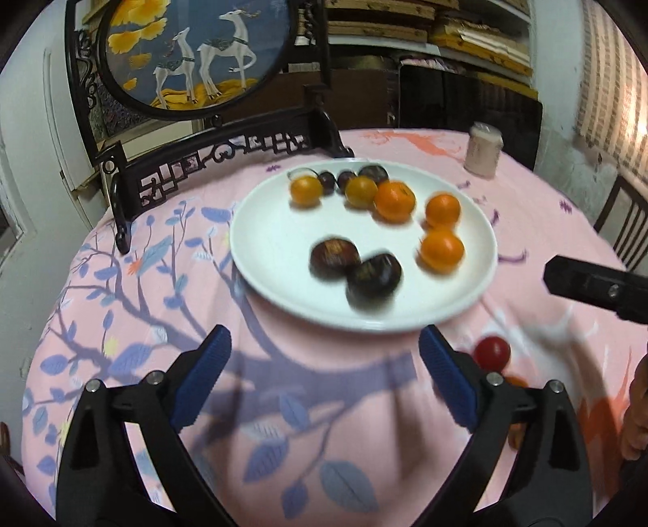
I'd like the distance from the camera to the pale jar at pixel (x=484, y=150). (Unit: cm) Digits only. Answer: 33.2
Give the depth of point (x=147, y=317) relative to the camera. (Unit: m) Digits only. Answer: 0.185
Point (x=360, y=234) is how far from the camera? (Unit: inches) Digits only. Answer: 9.8
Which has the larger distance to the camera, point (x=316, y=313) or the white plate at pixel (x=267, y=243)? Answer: white plate at pixel (x=267, y=243)
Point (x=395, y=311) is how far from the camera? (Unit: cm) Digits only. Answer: 17.6
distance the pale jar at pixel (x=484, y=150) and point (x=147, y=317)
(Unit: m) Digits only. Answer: 0.519
